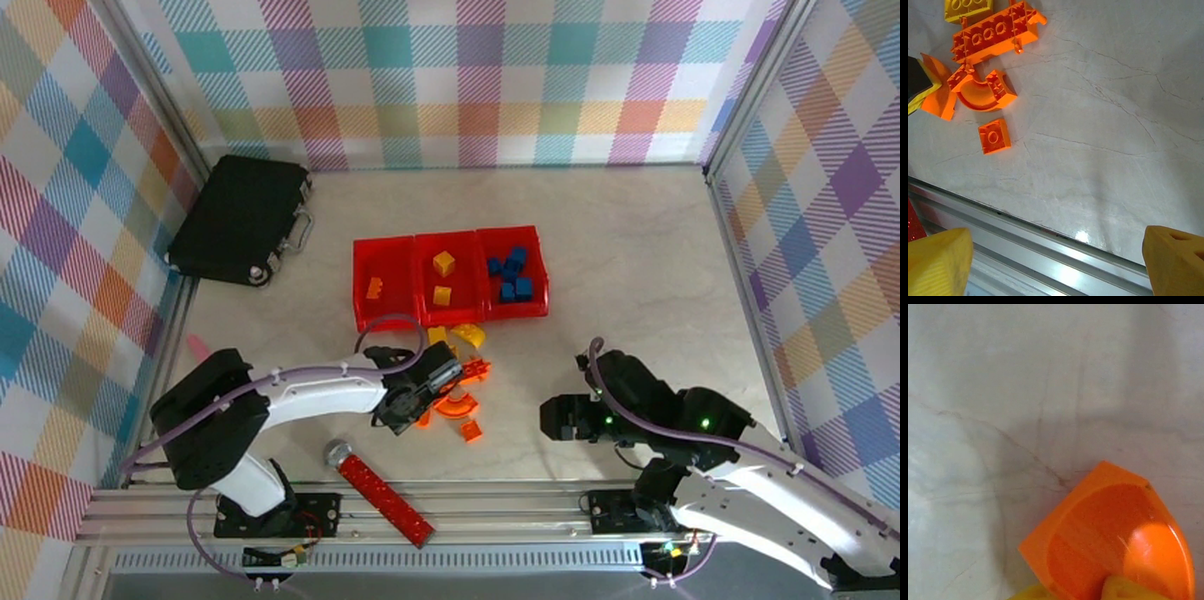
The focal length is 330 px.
- Depth-wise, which is further back, the point at (x=1200, y=558) or the point at (x=1102, y=596)?
- That's the point at (x=1200, y=558).
- What is the depth value of the point at (x=1144, y=563)? No need to be exact.
- About 8 centimetres from the camera.
- Range to the curved orange lego near (x=1101, y=531)? No need to be exact.
- The curved orange lego near (x=1101, y=531) sits about 8 centimetres away.
- Tell me the distance from the viewpoint to the point at (x=916, y=501). No need to be exact.
- It's 9 centimetres away.
